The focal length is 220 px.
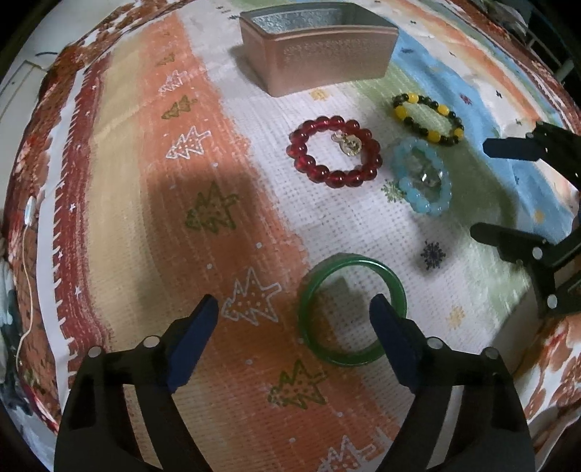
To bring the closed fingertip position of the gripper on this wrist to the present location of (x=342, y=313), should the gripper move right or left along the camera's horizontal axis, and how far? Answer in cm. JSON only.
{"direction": "right", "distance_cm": 3.2}

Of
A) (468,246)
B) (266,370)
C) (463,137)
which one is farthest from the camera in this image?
(463,137)

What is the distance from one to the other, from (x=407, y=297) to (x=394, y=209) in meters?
0.066

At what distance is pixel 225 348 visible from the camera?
130 mm

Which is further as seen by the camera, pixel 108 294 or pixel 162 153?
pixel 162 153

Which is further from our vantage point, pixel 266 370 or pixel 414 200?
pixel 414 200

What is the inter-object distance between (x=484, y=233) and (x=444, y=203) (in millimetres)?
64

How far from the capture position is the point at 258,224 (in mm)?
150

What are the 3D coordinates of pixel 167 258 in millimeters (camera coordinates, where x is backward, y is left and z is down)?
(-144, 92, 14)

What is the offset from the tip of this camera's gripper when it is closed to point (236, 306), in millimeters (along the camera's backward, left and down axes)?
(-7, 37, 9)

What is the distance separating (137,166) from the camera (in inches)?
6.48

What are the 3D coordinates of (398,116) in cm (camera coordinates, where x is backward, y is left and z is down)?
(-17.9, -10.3, -12.2)

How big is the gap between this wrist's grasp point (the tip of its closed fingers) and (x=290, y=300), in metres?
0.009

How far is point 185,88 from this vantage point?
0.188 m

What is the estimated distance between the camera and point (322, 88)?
185mm

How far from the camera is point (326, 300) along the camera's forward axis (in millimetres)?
139

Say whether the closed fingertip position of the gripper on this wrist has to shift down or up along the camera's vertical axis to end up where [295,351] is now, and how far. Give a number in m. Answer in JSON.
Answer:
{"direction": "down", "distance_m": 0.037}

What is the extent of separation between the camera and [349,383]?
0.415ft

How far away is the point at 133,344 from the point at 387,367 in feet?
0.637

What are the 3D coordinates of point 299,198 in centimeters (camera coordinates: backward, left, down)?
(-15.5, -0.4, -2.9)

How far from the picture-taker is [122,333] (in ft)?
0.424

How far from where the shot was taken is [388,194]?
159 mm

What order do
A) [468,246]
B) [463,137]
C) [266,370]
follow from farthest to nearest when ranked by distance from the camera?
[463,137] → [468,246] → [266,370]

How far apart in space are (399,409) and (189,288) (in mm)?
182

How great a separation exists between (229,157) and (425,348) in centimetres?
17.2

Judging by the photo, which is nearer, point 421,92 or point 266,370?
point 266,370

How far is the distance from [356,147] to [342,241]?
0.264ft
